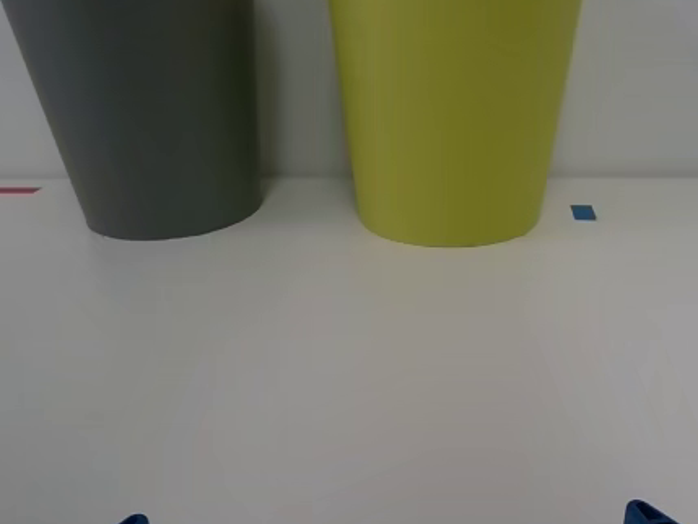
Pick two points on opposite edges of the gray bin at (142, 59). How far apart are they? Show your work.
Real size ≈ 16.8 cm
Opposite edges: (30, 77), (255, 71)
Size in pixels = √((255 − 30)² + (77 − 71)²) = 225 px
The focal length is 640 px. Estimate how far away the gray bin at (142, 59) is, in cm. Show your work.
Depth = focal length × real size / size in pixels = 640 × 16.8 / 225 = 47.8 cm
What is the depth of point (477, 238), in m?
0.493
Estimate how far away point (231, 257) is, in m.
0.492
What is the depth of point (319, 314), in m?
0.412
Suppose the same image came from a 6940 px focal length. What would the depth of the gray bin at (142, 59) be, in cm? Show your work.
Depth = focal length × real size / size in pixels = 6940 × 16.8 / 225 = 518.2 cm
